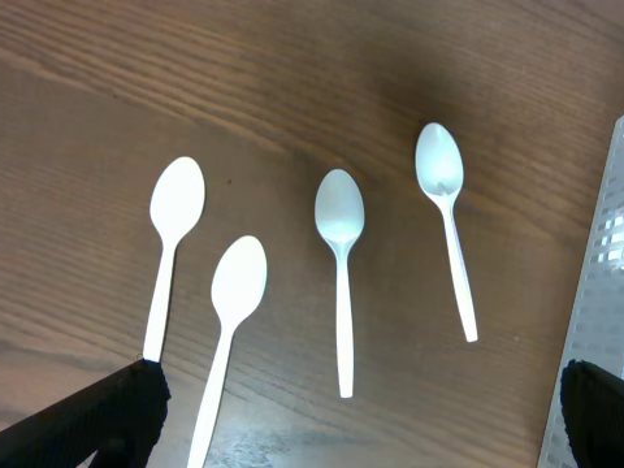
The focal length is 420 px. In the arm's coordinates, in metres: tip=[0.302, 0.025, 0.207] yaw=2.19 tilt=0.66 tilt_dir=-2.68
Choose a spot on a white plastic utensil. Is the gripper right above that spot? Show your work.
White plastic utensil: at (339, 208)
Going straight down, the gripper lands at: (322, 338)
Offset right in the image ≈ 0.010 m
Offset up in the image ≈ 0.096 m
Image right, in the arm's axes = (cos(yaw), sin(yaw)) = (cos(2.19), sin(2.19)) = (-0.580, 0.814)
Image up, in the arm's axes = (-sin(yaw), cos(yaw)) = (-0.814, -0.580)
Move = offset right × image right + offset up × image up = 0.010 × (-0.580, 0.814) + 0.096 × (-0.814, -0.580) = (-0.084, -0.048) m
Goal = tip + move = (0.302, 0.025) + (-0.084, -0.048) = (0.218, -0.023) m
Length of the move = √((-0.084)² + (-0.048)²) = 0.097 m
Lined up (within 0.02 m)? 0.097 ≥ 0.02, so no
